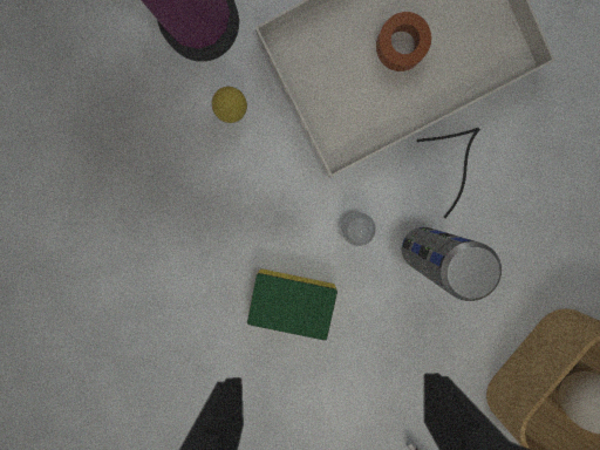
Query: how to center the jaws on the can at 452,263? left or right, up or down, how much
Result: 120 millimetres right, 14 millimetres up
Query: up or down, end-effector frame, gripper line to the ball at 229,104, how far
Result: 171 millimetres up
Query: Gripper needs to go left or right to reach the point at 158,192?
Result: Left
Query: Work out how far the gripper fingertips are from the tray at 379,95.
Result: 376 millimetres
Query: how far to the roll of tape at 410,27 from gripper tips in each direction
Result: 113 millimetres right, 260 millimetres up, 299 millimetres forward
Query: Before approaching the ball at 359,229, how far must I move horizontally and vertically to be lined up?
Result: 55 millimetres right, 35 millimetres up
Query: How much should the hand move in the plane normal to the approach direction to point right at the point at 198,100?
Result: 132 millimetres left, 186 millimetres up
